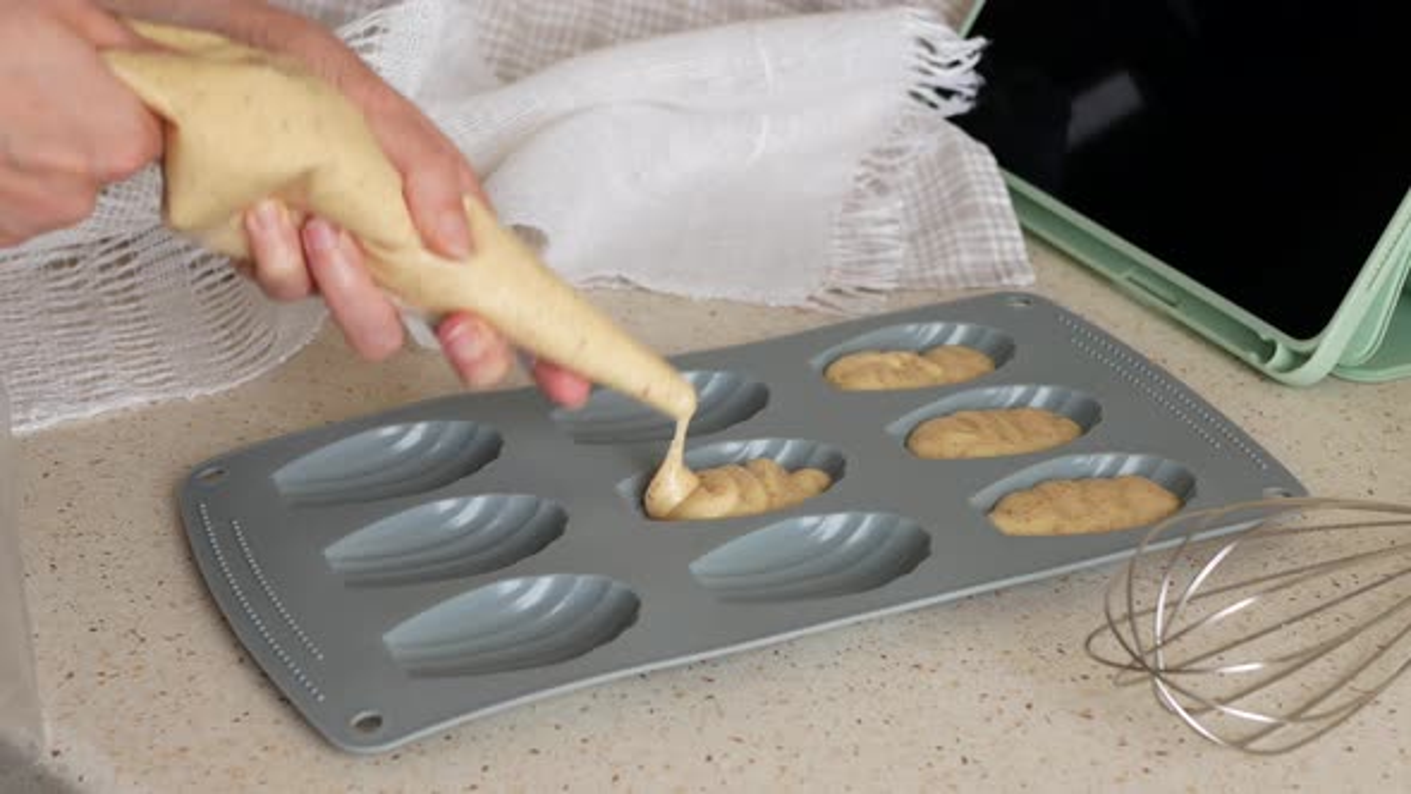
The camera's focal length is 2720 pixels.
Question: Can you estimate how long the shell-shaped mold cavity at (515,625) is?
Answer: About 67 millimeters

Question: How far back from the lens is the fringe on towel?
Answer: About 929 millimeters

Question: Counting whichever dimension is longest, which is bigger, the gray silicone mold at (613,591) or the batter being squeezed out?
Answer: The gray silicone mold

Question: Along its longest axis, how long is the madeleine batter in mold at (1084,508)?
Answer: About 52 millimeters

Question: Depth estimate for the madeleine batter in mold at (1084,508), please.
Answer: About 759 millimeters

Question: gripper aperture needed for the batter being squeezed out?
Answer: About 29 millimeters

Question: please estimate depth for the shell-shaped mold cavity at (515,625)
Answer: About 714 millimeters

